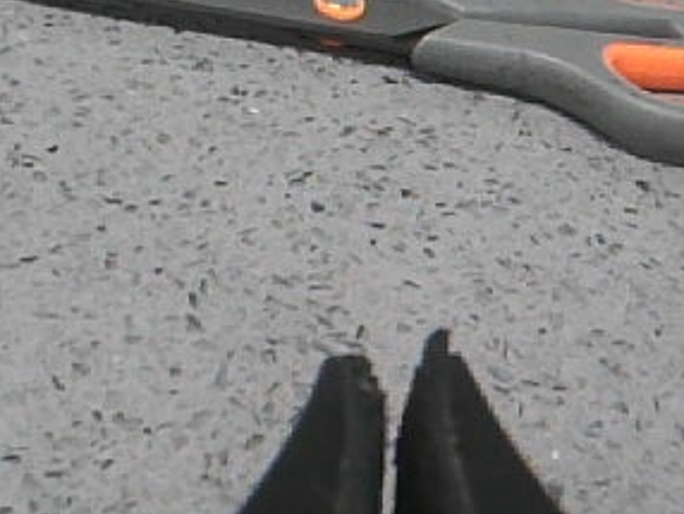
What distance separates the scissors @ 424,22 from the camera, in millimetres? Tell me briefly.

From where the picture was taken, the scissors @ 424,22 is about 244 mm away.

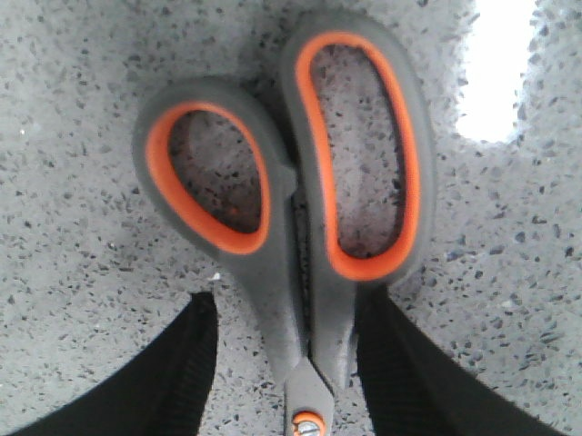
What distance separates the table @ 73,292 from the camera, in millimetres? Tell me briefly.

From where the picture was taken, the table @ 73,292 is about 160 mm away.

